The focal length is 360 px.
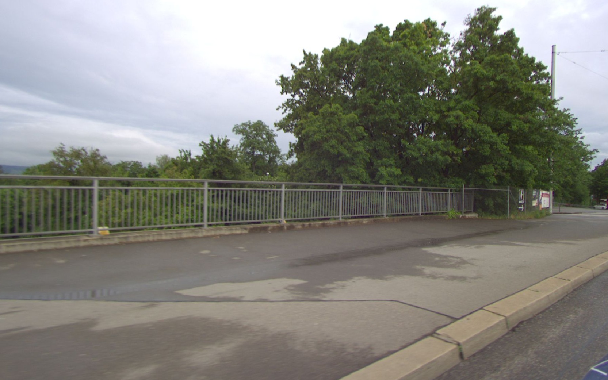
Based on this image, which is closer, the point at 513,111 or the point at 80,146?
the point at 513,111

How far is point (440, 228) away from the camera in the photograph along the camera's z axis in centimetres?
1157

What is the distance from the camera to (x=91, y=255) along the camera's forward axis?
20.8 ft

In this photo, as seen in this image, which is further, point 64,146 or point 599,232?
point 64,146

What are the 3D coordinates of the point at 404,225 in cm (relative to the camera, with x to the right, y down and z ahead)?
(337, 115, 1215)

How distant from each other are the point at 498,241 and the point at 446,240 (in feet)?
4.37

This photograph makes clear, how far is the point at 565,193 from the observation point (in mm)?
71587

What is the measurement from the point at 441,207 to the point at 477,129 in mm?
3811

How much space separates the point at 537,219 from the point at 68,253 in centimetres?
1785

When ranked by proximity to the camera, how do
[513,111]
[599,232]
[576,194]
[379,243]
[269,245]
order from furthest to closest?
1. [576,194]
2. [513,111]
3. [599,232]
4. [379,243]
5. [269,245]

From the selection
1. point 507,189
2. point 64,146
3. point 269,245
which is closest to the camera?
point 269,245

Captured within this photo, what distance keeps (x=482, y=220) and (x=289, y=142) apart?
12445 mm

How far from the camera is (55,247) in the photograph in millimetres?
6967

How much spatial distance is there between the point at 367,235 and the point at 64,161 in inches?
1965

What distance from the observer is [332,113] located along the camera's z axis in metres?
16.0

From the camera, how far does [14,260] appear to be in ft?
19.5

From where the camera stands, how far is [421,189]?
58.6 feet

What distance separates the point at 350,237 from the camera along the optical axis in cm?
919

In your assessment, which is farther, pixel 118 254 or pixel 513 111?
pixel 513 111

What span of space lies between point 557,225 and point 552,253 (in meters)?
8.27

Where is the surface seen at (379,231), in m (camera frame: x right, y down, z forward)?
(2.19, 1.15, 10.42)

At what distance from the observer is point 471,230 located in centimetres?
1147

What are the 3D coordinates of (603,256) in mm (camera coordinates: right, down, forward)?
(5814, 1239, 6929)
